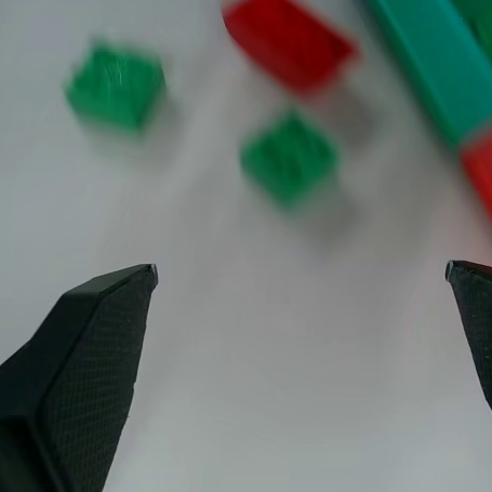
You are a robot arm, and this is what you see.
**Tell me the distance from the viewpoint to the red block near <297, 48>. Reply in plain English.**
That's 20.1 centimetres.

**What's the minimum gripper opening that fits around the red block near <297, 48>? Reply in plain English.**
3.4 centimetres or so.

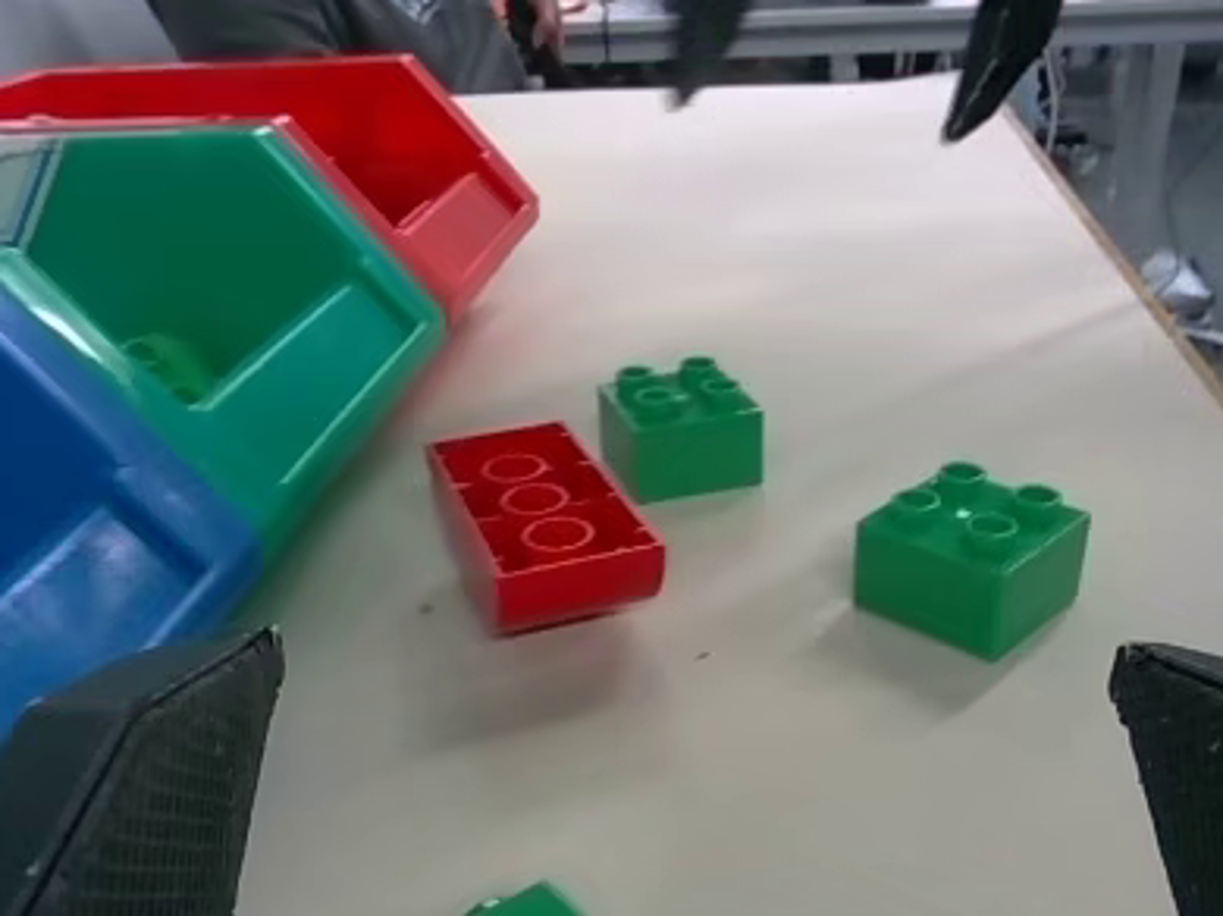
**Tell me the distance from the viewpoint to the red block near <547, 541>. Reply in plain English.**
That's 24.0 centimetres.

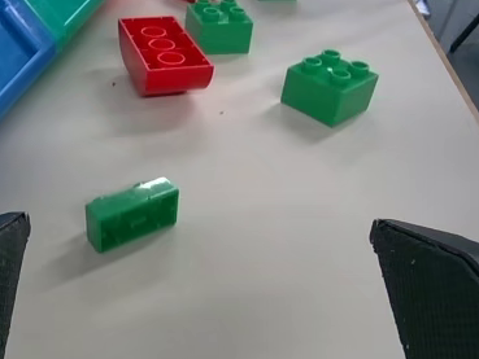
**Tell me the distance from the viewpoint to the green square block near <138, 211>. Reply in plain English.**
That's 17.1 centimetres.

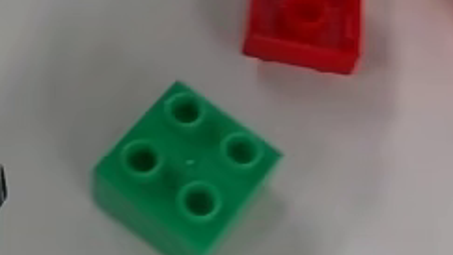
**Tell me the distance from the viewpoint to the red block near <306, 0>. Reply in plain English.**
That's 21.6 centimetres.

